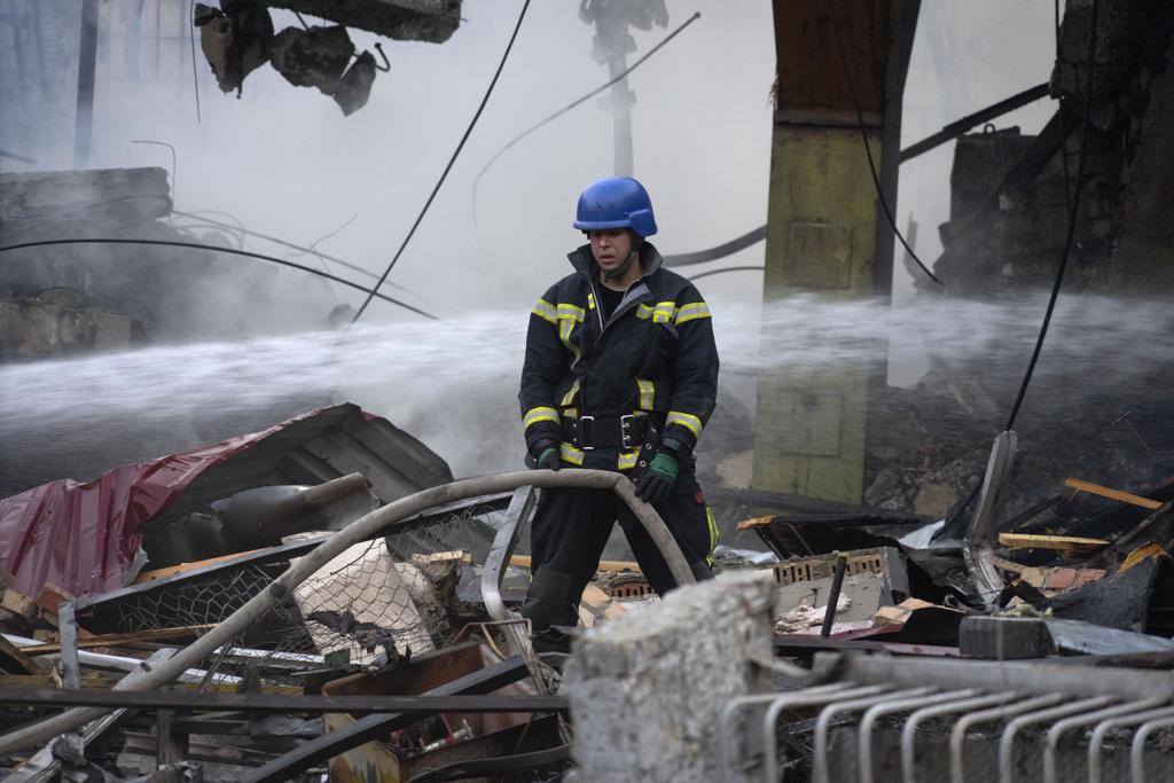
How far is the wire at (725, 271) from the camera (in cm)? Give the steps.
Edge pixels: (687, 277), (763, 266)
True span ≈ 30.4 cm
Span in pixels = √((763 - 687)² + (277 - 266)²) = 77 px
Focal length ≈ 7810 px
Distance from the camera = focal length × true span / span in pixels = 7810 × 30.4 / 77 = 3083.4 cm
